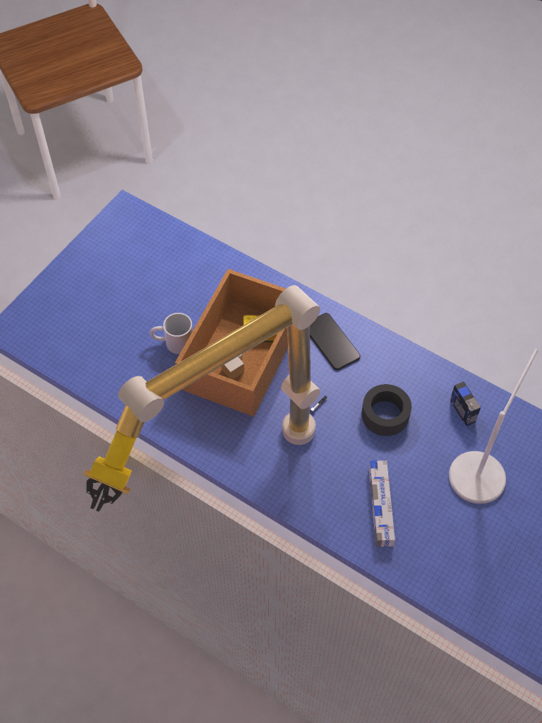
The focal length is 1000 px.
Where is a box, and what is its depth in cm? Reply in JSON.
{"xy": [465, 403], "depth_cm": 233.2}
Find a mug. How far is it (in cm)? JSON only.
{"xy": [174, 332], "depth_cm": 251.8}
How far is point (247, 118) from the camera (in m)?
3.97
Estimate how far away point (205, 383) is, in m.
2.35
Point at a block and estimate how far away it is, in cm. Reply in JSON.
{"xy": [233, 368], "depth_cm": 241.5}
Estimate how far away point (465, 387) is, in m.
2.35
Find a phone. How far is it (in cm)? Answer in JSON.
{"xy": [333, 342], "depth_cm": 249.6}
